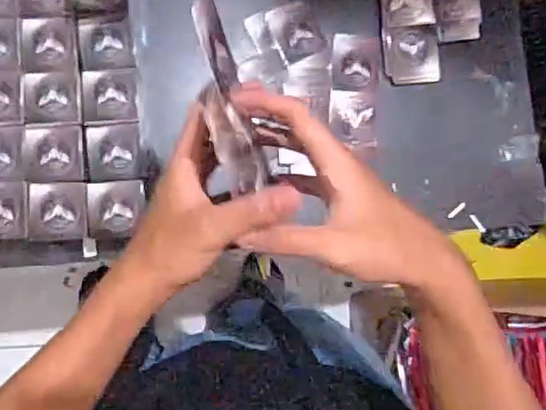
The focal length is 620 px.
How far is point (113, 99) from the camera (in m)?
0.674
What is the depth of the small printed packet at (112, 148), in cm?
66.9
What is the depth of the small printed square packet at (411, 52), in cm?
75.4
